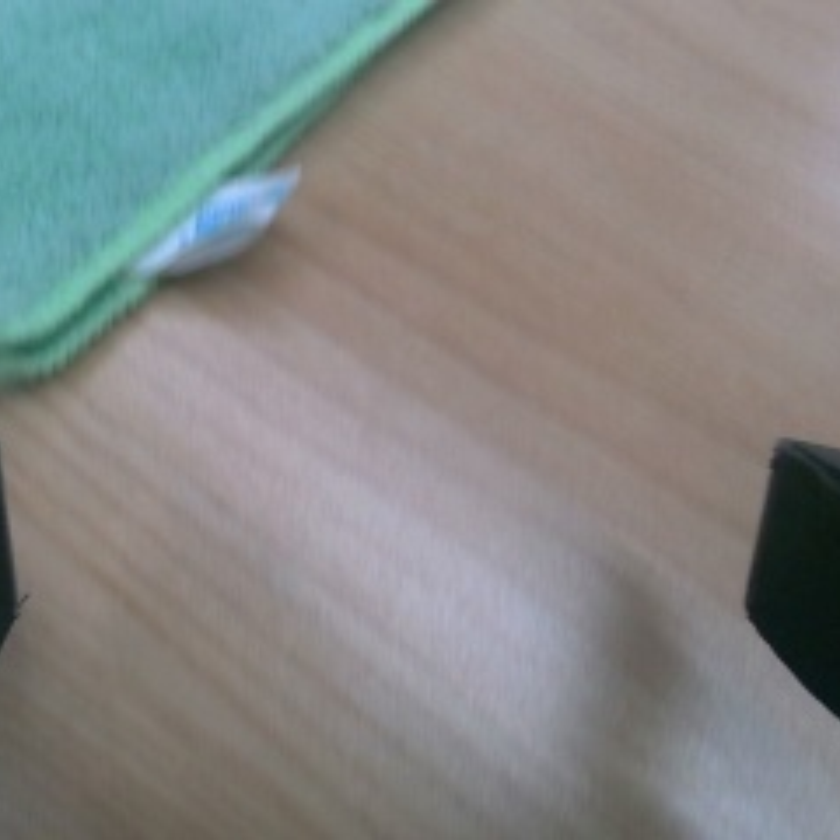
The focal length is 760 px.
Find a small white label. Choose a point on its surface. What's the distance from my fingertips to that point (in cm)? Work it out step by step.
Where the fingertips would meet: pixel (370, 463), depth ≈ 11.2 cm
Small white label: pixel (225, 218), depth ≈ 13.4 cm
Ahead = object depth - fingertip depth = 13.4 - 11.2 = 2.2 cm
Right of the fingertips ≈ -2.4 cm
Down from the fingertips ≈ -4.2 cm
Straight-line distance = √(ahead² + right² + down²) = √(2.2² + (-2.4)² + (-4.2)²) = 5.3 cm
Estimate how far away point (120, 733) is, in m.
0.107
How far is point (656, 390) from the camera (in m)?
0.129
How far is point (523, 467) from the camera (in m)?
0.123
